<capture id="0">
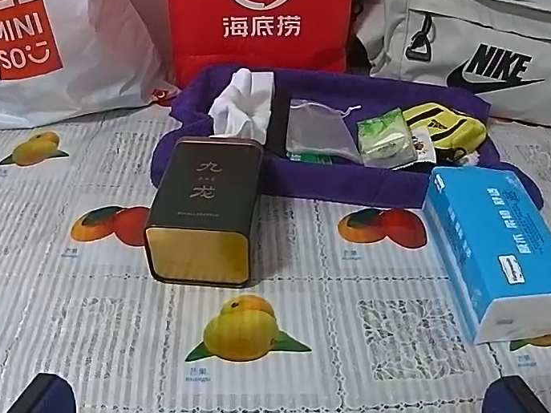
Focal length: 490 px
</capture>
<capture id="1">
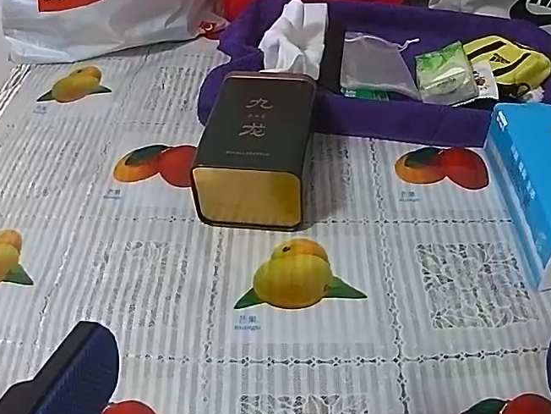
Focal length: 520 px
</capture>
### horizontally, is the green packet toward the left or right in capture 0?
right

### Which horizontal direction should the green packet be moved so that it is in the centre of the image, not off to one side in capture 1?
left

